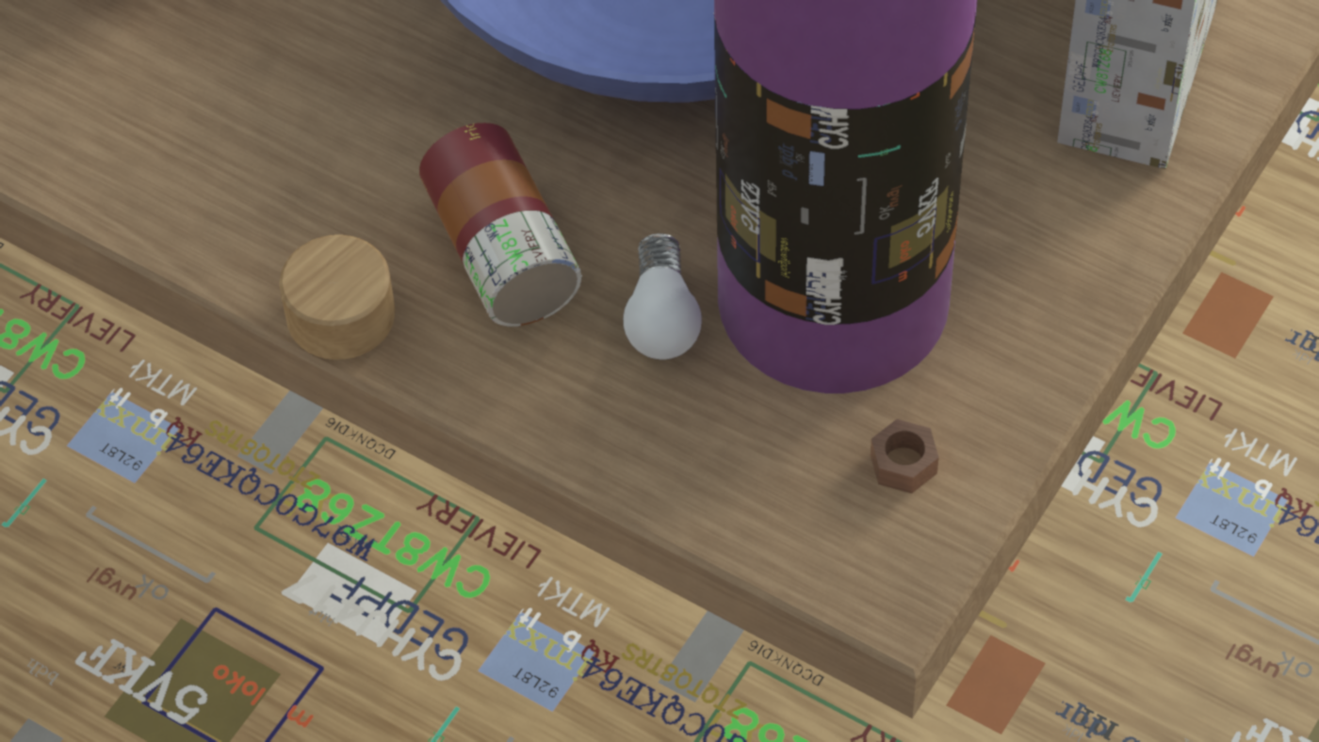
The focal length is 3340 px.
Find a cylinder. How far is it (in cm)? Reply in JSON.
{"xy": [337, 297], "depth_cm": 107.5}
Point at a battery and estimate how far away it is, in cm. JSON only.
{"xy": [499, 224], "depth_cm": 107.6}
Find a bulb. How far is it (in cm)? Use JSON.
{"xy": [661, 302], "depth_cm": 106.7}
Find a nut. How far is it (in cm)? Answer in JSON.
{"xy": [909, 440], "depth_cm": 106.0}
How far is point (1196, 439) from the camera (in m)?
1.804
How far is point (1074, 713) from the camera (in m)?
1.716
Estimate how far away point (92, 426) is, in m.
1.824
